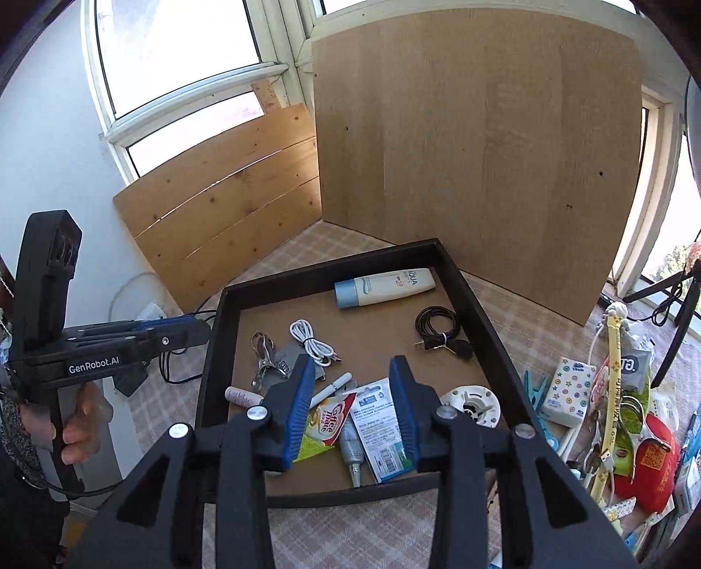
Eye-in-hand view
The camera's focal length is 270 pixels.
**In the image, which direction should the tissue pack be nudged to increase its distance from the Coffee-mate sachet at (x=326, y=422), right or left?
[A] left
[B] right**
[B]

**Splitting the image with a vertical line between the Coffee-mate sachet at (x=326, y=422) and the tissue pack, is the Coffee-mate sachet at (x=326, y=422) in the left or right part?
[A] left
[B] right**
[A]

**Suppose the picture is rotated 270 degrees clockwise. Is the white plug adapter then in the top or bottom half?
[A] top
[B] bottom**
[A]

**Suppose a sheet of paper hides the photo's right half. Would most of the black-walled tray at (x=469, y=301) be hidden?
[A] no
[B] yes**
[B]

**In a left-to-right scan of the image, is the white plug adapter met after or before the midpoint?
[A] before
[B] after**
[B]

